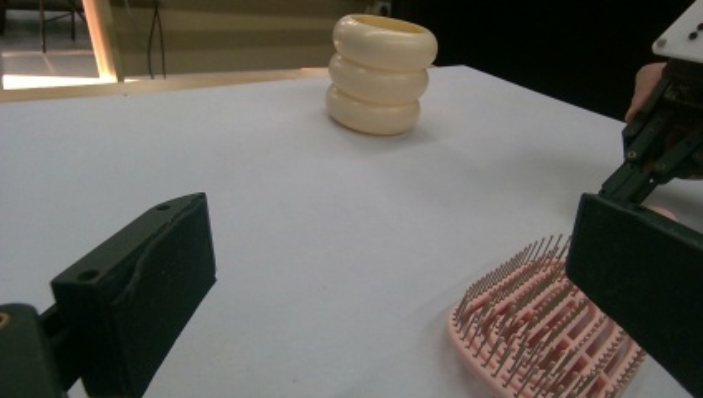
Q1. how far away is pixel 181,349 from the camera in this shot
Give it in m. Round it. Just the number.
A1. 0.15

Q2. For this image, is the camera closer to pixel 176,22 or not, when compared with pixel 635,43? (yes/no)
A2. no

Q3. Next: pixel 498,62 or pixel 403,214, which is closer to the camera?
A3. pixel 403,214

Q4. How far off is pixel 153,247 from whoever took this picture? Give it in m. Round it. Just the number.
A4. 0.07

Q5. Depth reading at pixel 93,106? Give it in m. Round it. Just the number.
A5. 0.33

